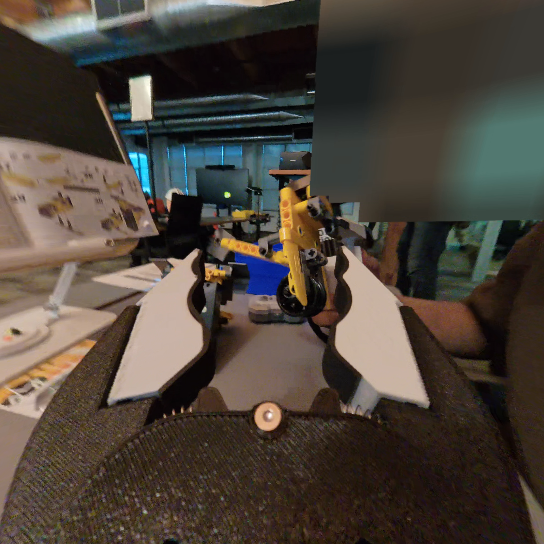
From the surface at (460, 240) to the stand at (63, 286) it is 559 centimeters.
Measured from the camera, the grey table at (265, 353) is 33 centimeters away.
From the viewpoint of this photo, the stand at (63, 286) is 36 centimeters away.
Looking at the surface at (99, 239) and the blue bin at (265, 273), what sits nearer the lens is the surface at (99, 239).
